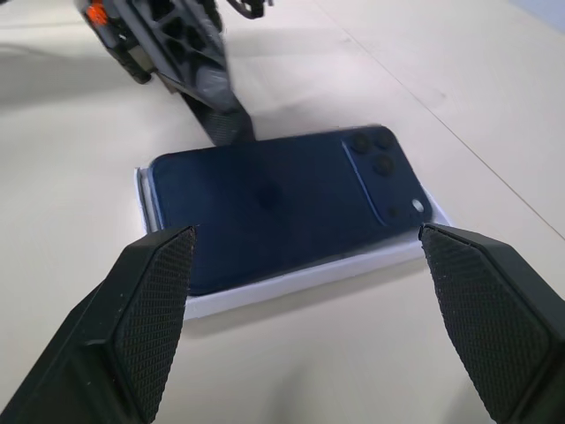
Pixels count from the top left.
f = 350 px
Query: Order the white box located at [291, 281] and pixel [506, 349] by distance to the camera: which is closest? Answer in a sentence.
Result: Depth-wise, of the white box located at [291, 281] and pixel [506, 349], the nearer is pixel [506, 349].
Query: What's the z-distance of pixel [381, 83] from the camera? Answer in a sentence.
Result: Along the camera's viewing axis, pixel [381, 83] is 326 millimetres out.
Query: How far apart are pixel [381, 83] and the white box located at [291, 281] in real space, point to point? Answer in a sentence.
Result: The direct distance between pixel [381, 83] and the white box located at [291, 281] works out to 234 millimetres.
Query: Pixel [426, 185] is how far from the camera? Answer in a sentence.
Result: The distance from the camera to pixel [426, 185] comes out to 239 millimetres.
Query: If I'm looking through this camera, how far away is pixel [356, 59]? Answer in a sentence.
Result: Pixel [356, 59] sits 348 millimetres from the camera.
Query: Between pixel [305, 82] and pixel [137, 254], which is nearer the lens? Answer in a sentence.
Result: Of the two, pixel [137, 254] and pixel [305, 82], the one nearest the camera is pixel [137, 254].
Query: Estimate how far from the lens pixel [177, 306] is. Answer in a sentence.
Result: Pixel [177, 306] is at a depth of 83 millimetres.
